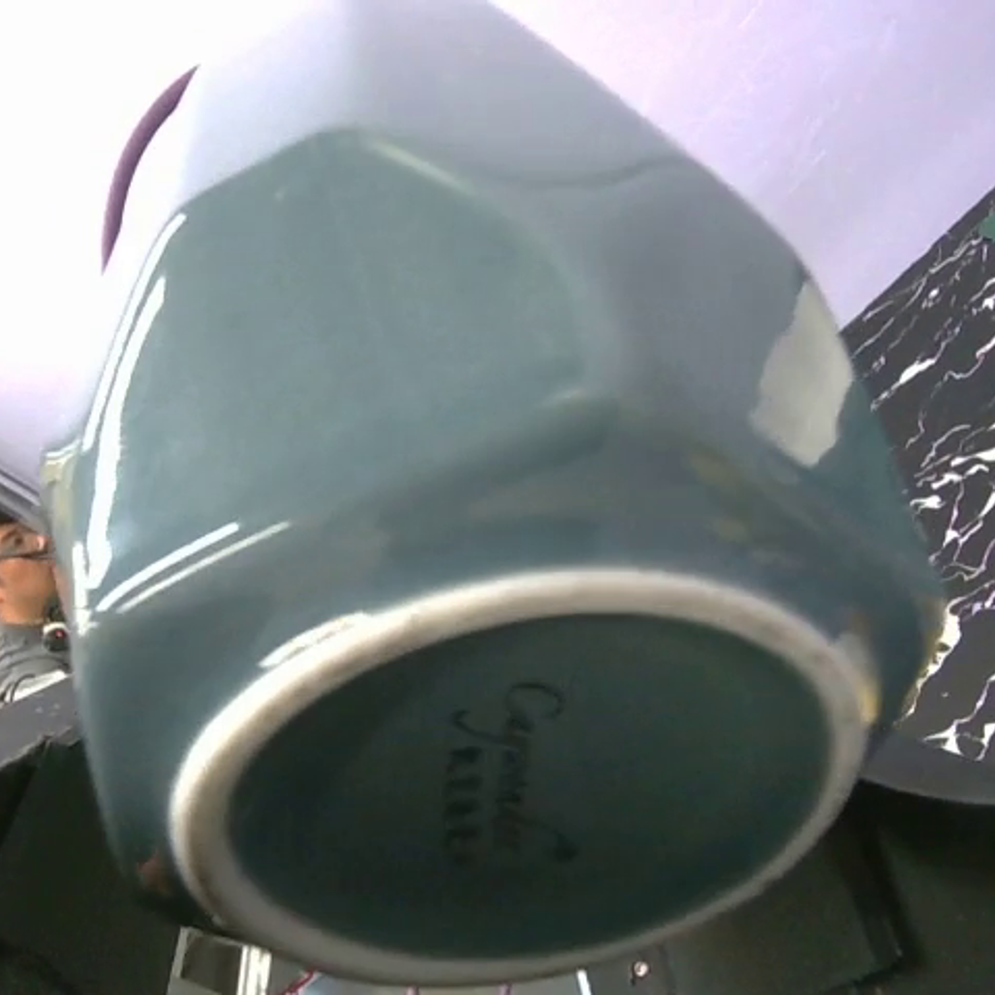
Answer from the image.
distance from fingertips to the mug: 108 millimetres.
